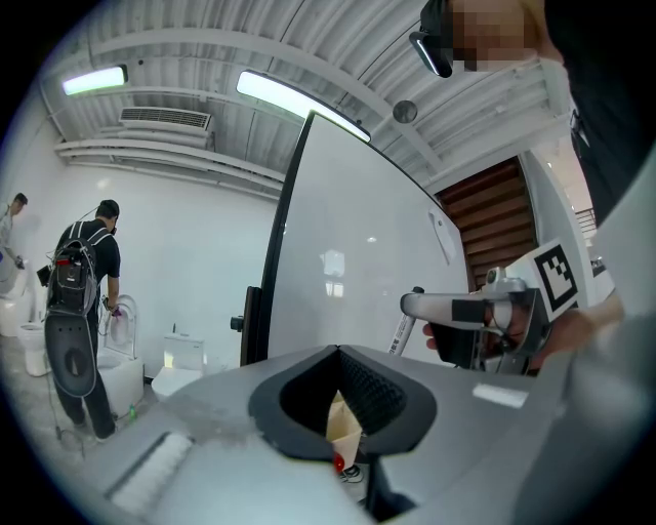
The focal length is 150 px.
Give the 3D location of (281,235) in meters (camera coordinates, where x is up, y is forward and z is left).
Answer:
(0.051, 0.258, 0.088)

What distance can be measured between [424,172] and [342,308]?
7.255ft

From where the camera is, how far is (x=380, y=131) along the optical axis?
1.303m

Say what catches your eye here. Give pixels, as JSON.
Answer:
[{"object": "box", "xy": [343, 425]}, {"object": "marker", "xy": [404, 330]}]

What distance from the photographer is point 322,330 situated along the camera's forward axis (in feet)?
0.879

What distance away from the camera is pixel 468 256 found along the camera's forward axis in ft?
7.234

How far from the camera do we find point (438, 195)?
1.870 metres

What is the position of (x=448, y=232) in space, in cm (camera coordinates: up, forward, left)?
(18.5, 75.2, -66.1)

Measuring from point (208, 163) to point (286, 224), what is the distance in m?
2.089

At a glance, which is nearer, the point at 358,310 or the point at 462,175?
the point at 358,310

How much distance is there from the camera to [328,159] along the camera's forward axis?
361 mm

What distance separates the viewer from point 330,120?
1.332ft

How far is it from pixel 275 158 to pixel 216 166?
73.2 cm

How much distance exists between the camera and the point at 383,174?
487mm

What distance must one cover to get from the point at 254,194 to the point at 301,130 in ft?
6.708

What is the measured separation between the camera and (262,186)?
1.865 meters

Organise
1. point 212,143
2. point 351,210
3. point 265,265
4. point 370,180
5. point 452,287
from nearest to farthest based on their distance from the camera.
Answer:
point 265,265, point 351,210, point 370,180, point 452,287, point 212,143

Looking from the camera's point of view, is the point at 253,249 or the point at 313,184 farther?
the point at 253,249
